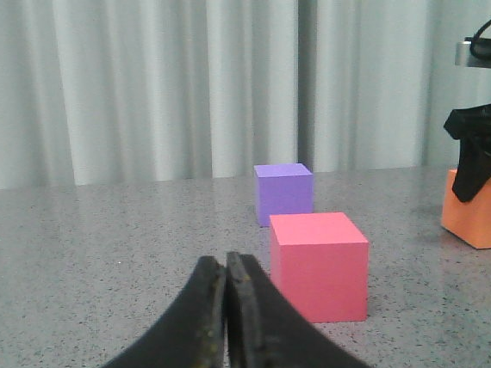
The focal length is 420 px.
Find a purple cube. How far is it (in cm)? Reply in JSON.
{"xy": [283, 193], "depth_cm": 47.6}
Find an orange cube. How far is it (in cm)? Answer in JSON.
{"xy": [474, 216], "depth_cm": 40.2}
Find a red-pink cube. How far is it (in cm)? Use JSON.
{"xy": [319, 267], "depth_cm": 29.0}
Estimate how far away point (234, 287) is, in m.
0.099
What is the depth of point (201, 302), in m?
0.090
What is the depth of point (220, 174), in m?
0.725
